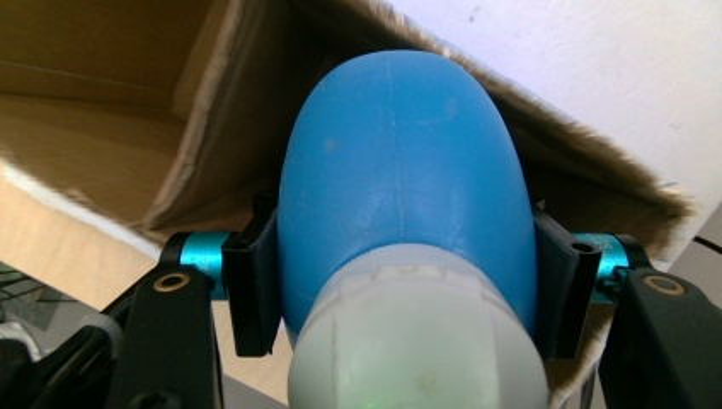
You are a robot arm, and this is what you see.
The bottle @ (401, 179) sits 8.0 cm from the camera.
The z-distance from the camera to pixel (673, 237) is 10.7 cm.
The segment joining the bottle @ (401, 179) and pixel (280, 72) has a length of 10.8 cm.
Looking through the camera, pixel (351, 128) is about 8.6 cm away.
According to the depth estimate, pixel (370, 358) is 5.3 cm from the camera.
